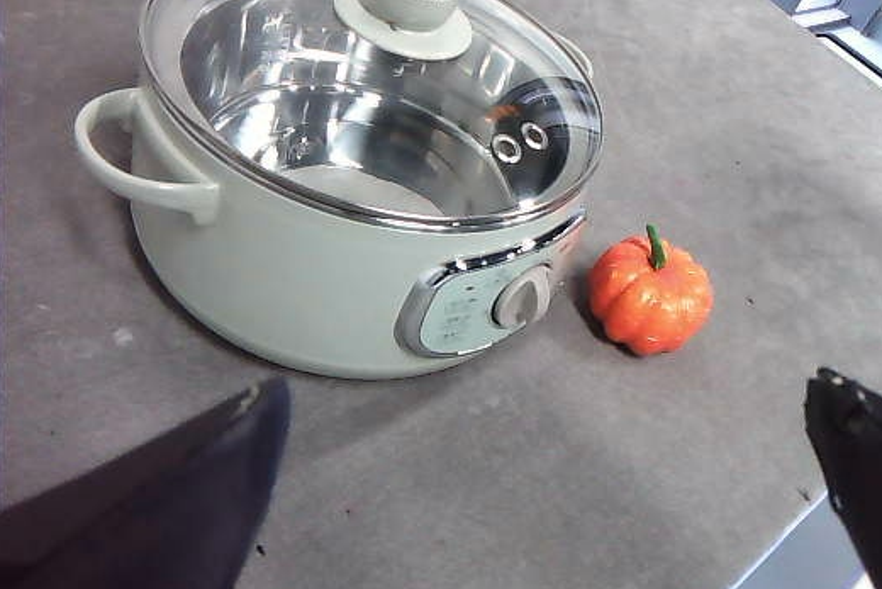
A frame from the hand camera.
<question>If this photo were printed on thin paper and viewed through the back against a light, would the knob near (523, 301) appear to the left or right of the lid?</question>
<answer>left</answer>
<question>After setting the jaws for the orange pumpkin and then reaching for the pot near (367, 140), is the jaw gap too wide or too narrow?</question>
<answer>too narrow</answer>
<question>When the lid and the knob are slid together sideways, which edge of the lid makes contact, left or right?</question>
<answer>right</answer>
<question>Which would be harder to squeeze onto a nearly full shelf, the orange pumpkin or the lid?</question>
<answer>the lid</answer>
